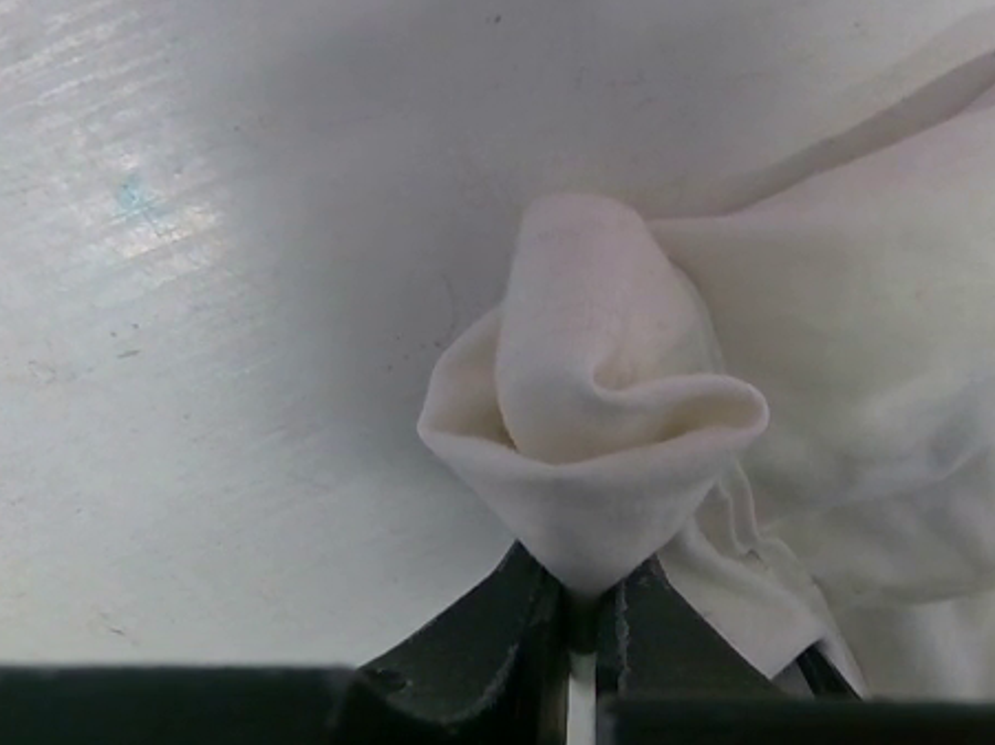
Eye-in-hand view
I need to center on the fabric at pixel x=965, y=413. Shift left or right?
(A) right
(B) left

A

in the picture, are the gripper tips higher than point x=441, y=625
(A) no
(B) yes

B

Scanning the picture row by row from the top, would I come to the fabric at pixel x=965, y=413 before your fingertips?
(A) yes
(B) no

A

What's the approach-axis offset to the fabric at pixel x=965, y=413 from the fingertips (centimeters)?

2.0 centimeters

